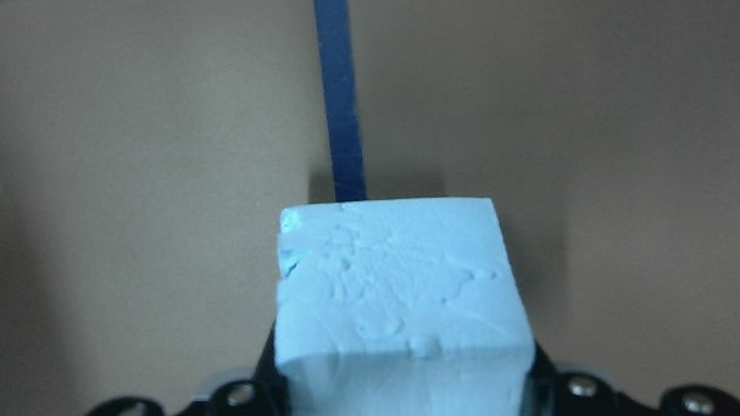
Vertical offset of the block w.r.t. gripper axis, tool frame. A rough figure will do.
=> 2 centimeters up
